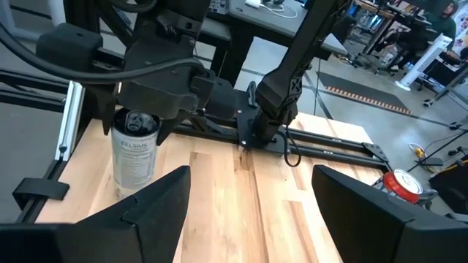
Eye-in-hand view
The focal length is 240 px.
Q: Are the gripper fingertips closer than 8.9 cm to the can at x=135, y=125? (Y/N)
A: N.
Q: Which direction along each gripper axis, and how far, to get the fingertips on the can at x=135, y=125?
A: 12.5 cm to the left, then 3.4 cm down, then 16.9 cm forward.
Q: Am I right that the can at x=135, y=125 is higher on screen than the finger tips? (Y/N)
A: Y.
